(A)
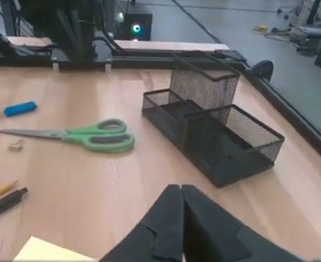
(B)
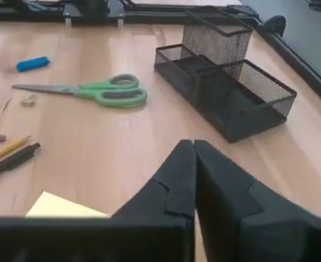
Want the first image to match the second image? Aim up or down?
down
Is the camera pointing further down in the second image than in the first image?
yes
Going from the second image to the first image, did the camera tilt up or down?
up
